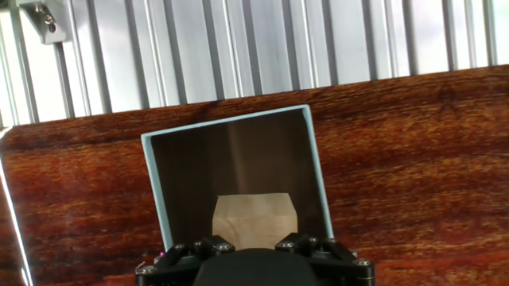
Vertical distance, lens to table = 15.0 inches.
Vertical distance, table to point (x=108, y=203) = 0.0 inches.
